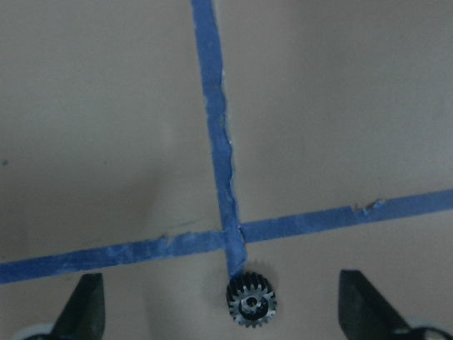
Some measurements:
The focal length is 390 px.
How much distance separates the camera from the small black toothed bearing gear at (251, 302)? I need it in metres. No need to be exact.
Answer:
0.18 m.
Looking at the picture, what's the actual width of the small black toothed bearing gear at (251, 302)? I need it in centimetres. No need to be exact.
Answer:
2 cm.
